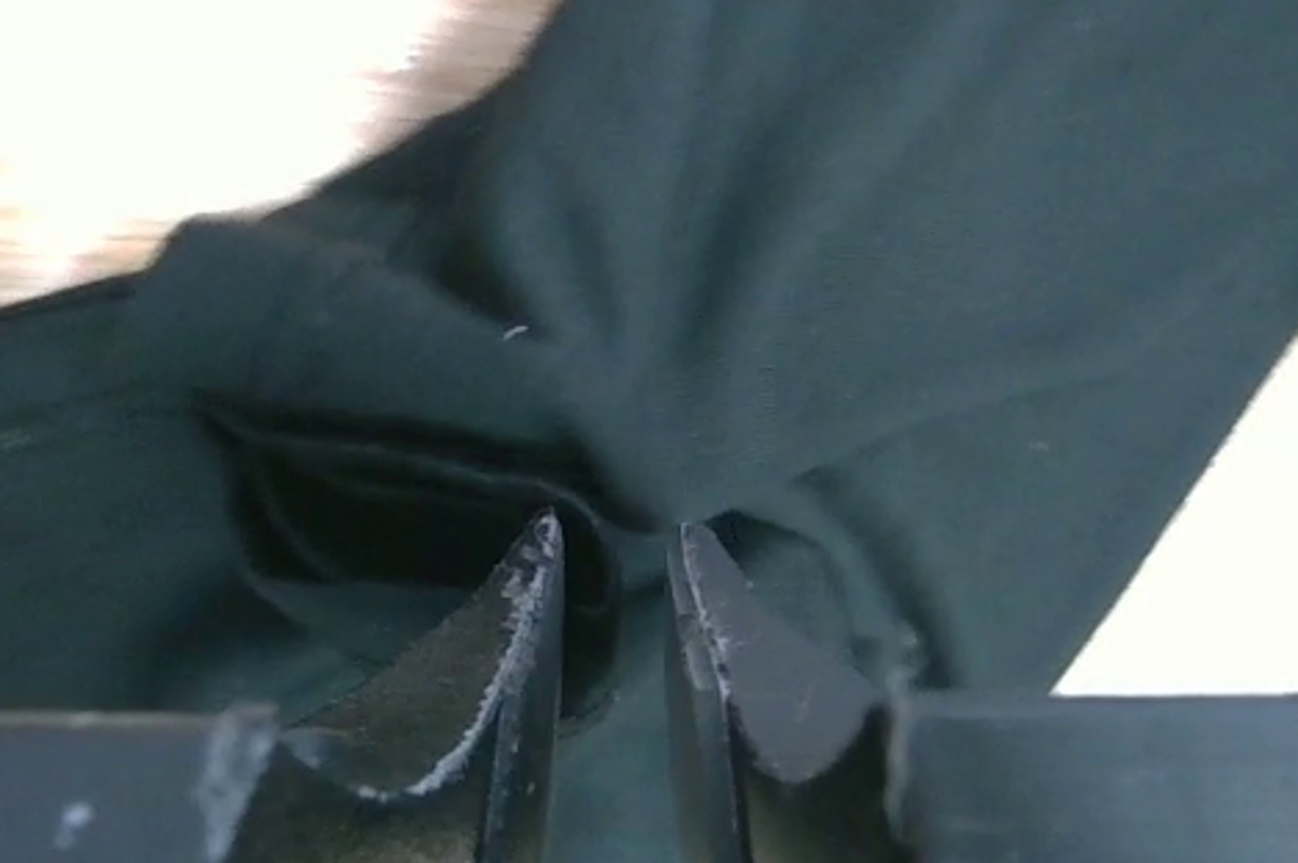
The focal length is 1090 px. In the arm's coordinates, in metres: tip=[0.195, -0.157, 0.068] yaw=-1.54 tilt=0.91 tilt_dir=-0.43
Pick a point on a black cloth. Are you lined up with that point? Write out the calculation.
Black cloth: pixel (884, 230)
Where the gripper would land if it went straight down: (513, 509)
Offset right in the image ≈ 0.085 m
Offset up in the image ≈ 0.049 m
Image right, in the arm's axes = (cos(yaw), sin(yaw)) = (cos(-1.54), sin(-1.54)) = (0.031, -1.000)
Image up, in the arm's axes = (-sin(yaw), cos(yaw)) = (1.000, 0.031)
Move = offset right * image right + offset up * image up = 0.085 * (0.031, -1.000) + 0.049 * (1.000, 0.031) = (0.052, -0.083) m
Goal = tip + move = (0.195, -0.157) + (0.052, -0.083) = (0.247, -0.240) m
Length of the move = sqrt(0.052^2 + (-0.083)^2) = 0.098 m
Lined up (within 0.02 m)? 0.098 >= 0.02, so no
